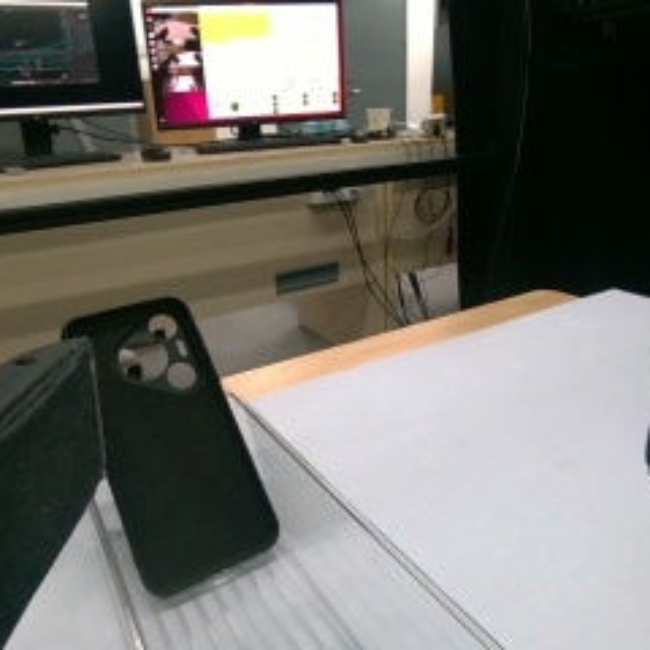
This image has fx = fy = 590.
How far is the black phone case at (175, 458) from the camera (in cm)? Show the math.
Real span: about 16.3 cm
Endpoints: (119, 308), (217, 570)
Apparent span = sqrt((217 - 119)^2 + (570 - 308)^2) = 280 px
Distance = focal length * real span / apparent span = 590 * 16.3 / 280 = 34.3 cm
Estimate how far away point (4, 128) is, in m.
1.86
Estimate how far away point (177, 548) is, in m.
0.31
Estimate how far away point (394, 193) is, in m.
1.79
